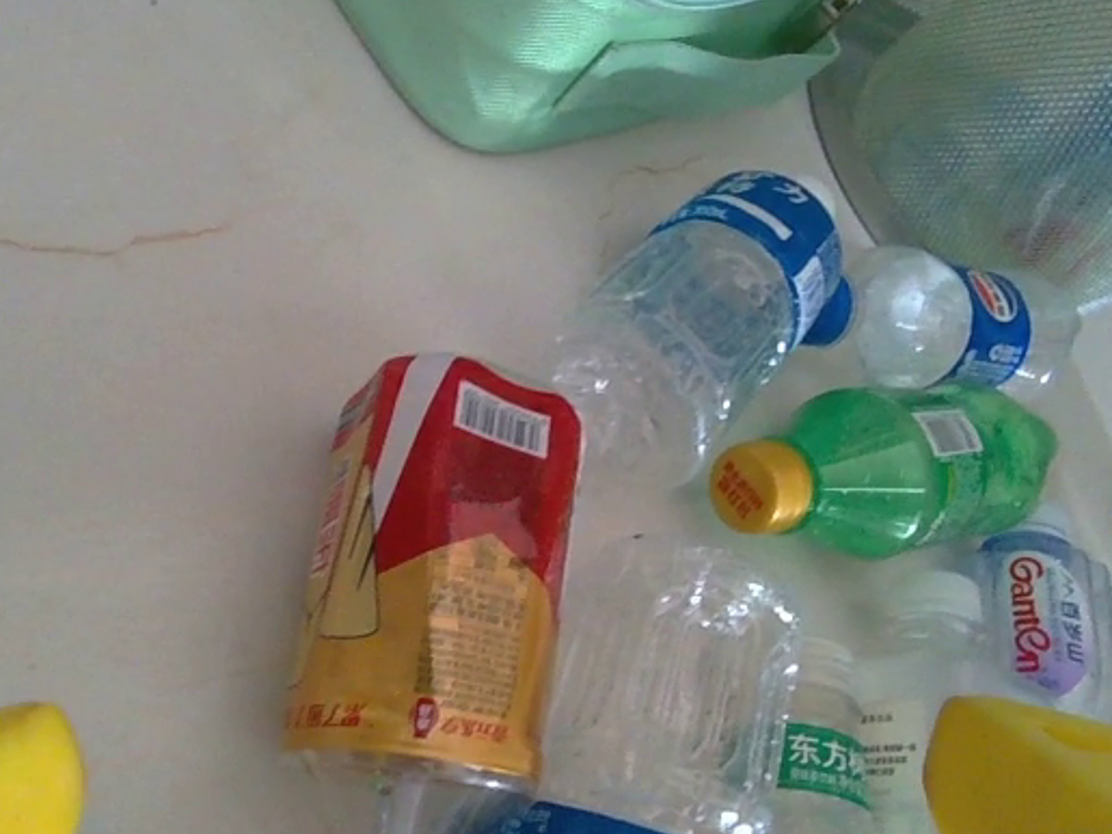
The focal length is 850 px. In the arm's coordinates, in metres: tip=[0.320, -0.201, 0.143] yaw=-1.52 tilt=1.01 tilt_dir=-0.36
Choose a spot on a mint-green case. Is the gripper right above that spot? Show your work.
Mint-green case: pixel (532, 29)
Going straight down, the gripper lands at: (208, 790)
Error right in the image ≈ 0.054 m
Error up in the image ≈ 0.212 m
Image right, in the arm's axes = (cos(yaw), sin(yaw)) = (cos(-1.52), sin(-1.52)) = (0.051, -0.999)
Image up, in the arm's axes = (-sin(yaw), cos(yaw)) = (0.999, 0.051)
Move = error right × image right + error up × image up = 0.054 × (0.051, -0.999) + 0.212 × (0.999, 0.051) = (0.215, -0.043) m
New position = tip + move = (0.320, -0.201) + (0.215, -0.043) = (0.535, -0.244) m
Length of the move = √(0.215² + (-0.043)²) = 0.219 m
Lined up (within 0.02 m)? 0.219 ≥ 0.02, so no
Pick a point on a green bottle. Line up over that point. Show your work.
Green bottle: pixel (877, 472)
Going straight down, the gripper lands at: (208, 790)
Error right in the image ≈ 0.189 m
Error up in the image ≈ 0.097 m
Image right, in the arm's axes = (cos(yaw), sin(yaw)) = (cos(-1.52), sin(-1.52)) = (0.051, -0.999)
Image up, in the arm's axes = (-sin(yaw), cos(yaw)) = (0.999, 0.051)
Move = error right × image right + error up × image up = 0.189 × (0.051, -0.999) + 0.097 × (0.999, 0.051) = (0.107, -0.184) m
New position = tip + move = (0.320, -0.201) + (0.107, -0.184) = (0.427, -0.385) m
Length of the move = √(0.107² + (-0.184)²) = 0.213 m
Lined up before the move (within 0.02 m)? 0.213 ≥ 0.02, so no
